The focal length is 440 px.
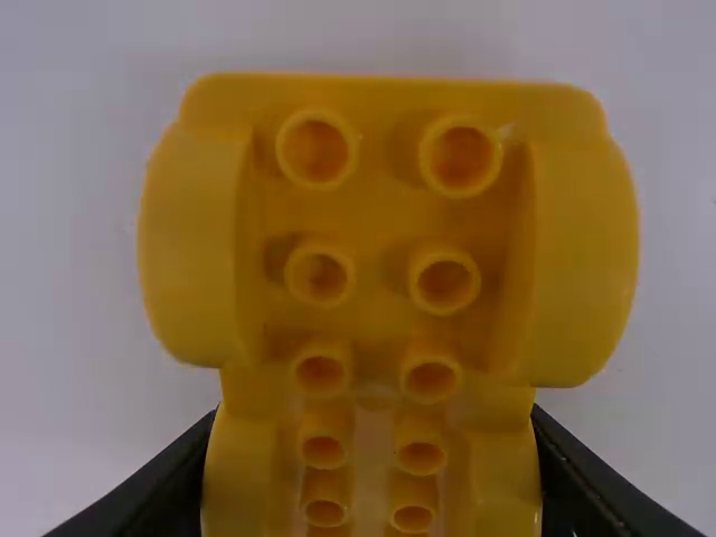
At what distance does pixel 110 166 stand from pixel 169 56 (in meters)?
0.03

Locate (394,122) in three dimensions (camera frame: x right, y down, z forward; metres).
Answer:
(0.003, -0.018, 0.051)

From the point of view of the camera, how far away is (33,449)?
132mm

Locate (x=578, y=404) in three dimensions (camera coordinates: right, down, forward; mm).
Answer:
(52, 33, 108)

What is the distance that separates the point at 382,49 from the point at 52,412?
13.4 cm

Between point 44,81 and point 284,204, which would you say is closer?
point 284,204

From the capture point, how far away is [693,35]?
80 millimetres

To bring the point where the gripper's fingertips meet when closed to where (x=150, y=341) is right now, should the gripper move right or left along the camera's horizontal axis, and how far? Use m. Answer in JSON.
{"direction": "left", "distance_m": 0.058}

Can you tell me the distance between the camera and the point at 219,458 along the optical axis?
0.07 metres

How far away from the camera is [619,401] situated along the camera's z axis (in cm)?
10.6

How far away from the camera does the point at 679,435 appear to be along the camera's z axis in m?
0.11

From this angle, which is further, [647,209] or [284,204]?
[647,209]

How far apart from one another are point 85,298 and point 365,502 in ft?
0.29

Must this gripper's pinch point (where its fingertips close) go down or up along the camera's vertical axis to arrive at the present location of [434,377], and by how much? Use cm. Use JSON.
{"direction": "up", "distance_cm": 2.0}

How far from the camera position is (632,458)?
111mm

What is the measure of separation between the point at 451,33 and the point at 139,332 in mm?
103

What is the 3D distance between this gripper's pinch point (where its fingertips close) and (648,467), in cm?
7.5

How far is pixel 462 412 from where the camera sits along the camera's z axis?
0.07 meters

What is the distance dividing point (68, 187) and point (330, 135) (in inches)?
3.38

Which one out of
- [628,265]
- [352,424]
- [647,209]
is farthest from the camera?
[647,209]

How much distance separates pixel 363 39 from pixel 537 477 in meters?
0.09

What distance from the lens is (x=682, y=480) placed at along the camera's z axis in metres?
0.11

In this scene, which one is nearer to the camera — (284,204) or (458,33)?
(284,204)

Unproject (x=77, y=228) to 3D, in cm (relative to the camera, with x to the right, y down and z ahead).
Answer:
(-7.1, -1.1, 10.6)

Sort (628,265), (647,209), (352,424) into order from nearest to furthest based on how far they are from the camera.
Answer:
(628,265) < (352,424) < (647,209)

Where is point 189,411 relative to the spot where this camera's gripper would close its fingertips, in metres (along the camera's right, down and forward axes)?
(-0.050, 0.004, 0.026)

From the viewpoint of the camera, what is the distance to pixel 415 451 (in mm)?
71
